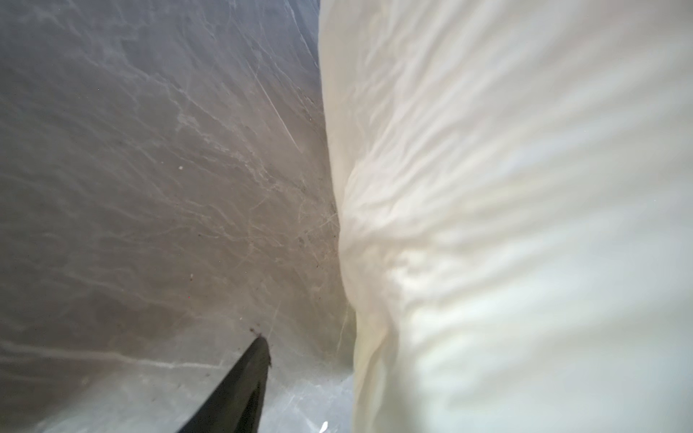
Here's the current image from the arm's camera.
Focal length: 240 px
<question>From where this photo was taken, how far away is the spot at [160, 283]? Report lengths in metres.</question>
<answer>0.116 metres.</answer>
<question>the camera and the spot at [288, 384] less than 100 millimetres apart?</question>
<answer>No.</answer>
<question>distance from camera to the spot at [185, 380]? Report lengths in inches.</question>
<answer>4.9 inches.</answer>
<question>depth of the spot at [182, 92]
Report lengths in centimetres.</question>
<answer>12.7 centimetres.</answer>
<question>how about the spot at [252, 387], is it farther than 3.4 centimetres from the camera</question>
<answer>Yes.</answer>
